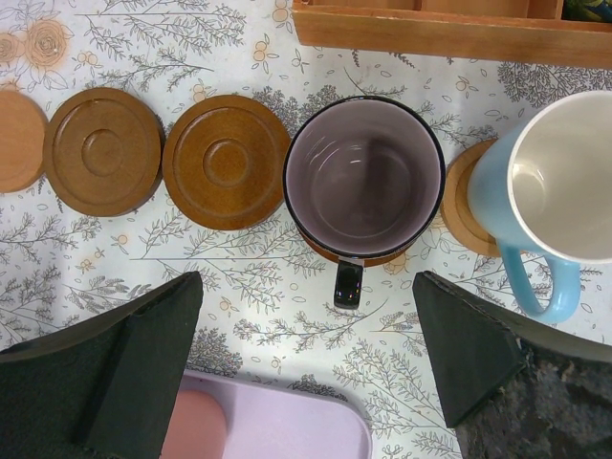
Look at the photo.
Input: Tell me the distance from the viewpoint to the coaster @ [226, 148].
Output: Approximately 12.0 in.
Input: What's the spacing between the jaw tips and the light blue cup?
Output: Approximately 8.7 in.
Input: In order to align with the coaster @ [226, 148], should the arm translate left or right?
Output: Left.
